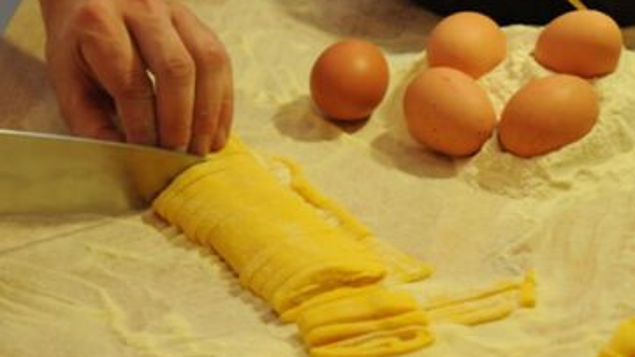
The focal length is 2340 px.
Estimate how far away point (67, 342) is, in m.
1.174
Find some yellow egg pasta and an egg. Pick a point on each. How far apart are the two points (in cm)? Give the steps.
Yellow egg pasta: pixel (319, 261), depth: about 120.0 cm
Egg: pixel (547, 115), depth: about 128.6 cm
Difference in the image plane: about 14.3 cm
Depth difference = 128.6 - 120.0 = 8.6 cm
Straight-line distance = sqrt(difference in the image plane^2 + depth difference^2) = sqrt(14.3^2 + 8.6^2) = 16.7 cm
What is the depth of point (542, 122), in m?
1.285
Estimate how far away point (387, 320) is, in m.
1.176
